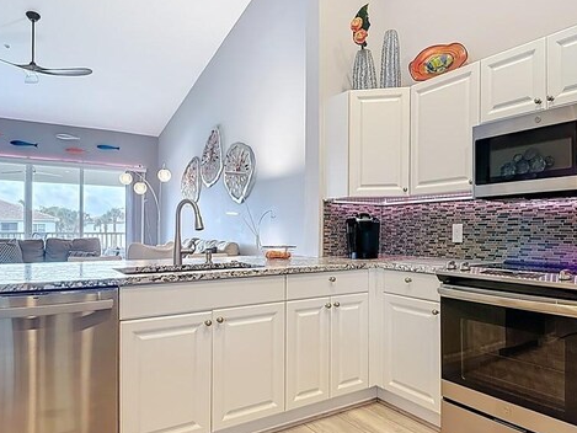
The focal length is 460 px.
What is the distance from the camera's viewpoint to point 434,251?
122 inches

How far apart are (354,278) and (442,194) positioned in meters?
0.72

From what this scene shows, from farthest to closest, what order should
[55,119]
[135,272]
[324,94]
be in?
[55,119] > [324,94] > [135,272]

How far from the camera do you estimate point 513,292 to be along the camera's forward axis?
1939 millimetres

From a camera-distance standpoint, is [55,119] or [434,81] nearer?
[434,81]

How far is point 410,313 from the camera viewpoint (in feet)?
8.24

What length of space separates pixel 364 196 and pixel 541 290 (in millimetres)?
1324

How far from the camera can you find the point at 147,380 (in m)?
2.04

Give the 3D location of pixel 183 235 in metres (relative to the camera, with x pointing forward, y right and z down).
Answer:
(7.98, -1.76, 0.33)

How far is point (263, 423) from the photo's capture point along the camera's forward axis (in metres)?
2.41

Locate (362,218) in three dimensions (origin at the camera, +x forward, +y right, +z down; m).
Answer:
(3.05, 0.49, 0.01)

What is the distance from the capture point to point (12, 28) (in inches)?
229

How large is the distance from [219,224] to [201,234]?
85cm

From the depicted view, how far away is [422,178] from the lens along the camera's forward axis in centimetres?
276

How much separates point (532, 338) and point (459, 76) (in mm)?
1467

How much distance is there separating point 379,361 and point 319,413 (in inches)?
18.1

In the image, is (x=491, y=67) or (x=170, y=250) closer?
(x=491, y=67)

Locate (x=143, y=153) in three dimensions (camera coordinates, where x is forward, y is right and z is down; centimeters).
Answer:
(923, -280, -123)

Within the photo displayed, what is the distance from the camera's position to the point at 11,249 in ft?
23.0

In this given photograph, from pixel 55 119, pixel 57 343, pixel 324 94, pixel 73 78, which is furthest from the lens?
pixel 55 119

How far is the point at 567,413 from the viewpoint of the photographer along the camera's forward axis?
1.74 meters

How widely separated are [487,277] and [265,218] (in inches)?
150

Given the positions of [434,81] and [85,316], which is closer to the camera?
[85,316]
